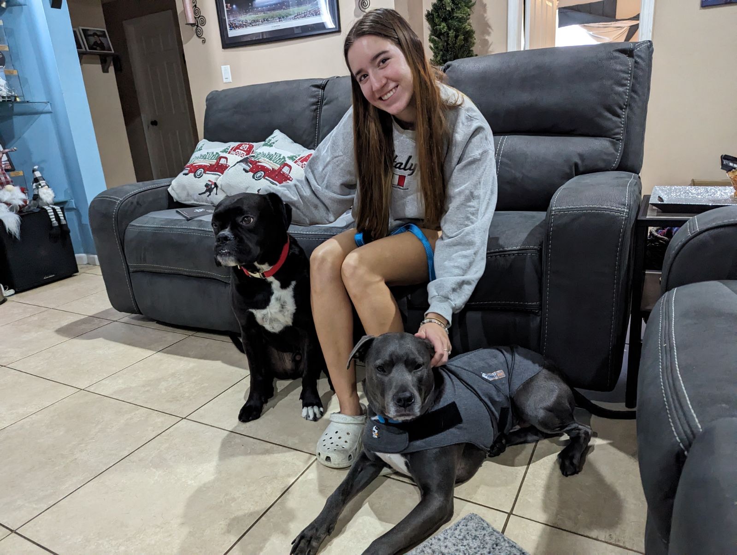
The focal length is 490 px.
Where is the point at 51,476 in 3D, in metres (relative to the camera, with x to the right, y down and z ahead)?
(-0.89, 0.56, 1.38)

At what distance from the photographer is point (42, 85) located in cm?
336

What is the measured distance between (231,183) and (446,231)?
1.25 metres

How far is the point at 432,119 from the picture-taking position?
1333 mm

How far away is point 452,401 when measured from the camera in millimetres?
1147

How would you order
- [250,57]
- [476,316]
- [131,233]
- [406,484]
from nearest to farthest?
[406,484]
[476,316]
[131,233]
[250,57]

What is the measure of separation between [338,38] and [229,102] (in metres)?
1.42

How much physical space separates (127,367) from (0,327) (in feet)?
3.48

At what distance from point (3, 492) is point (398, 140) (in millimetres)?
1469

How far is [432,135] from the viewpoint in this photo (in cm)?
134

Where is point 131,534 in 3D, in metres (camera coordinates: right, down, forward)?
(-0.56, 0.60, 1.16)

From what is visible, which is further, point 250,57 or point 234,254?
point 250,57

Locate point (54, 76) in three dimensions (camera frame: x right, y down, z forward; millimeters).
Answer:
(-2110, -1349, 3309)

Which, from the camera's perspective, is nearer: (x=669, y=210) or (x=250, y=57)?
(x=669, y=210)

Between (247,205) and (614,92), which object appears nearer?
(247,205)

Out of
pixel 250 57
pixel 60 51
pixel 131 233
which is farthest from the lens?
pixel 250 57

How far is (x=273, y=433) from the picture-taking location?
1.51 m

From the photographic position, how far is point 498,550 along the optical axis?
101 cm

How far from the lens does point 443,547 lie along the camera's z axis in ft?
3.35

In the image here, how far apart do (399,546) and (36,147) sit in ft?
12.1

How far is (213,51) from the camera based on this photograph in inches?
159

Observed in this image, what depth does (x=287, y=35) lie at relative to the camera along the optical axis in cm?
377

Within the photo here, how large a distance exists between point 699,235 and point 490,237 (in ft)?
1.84
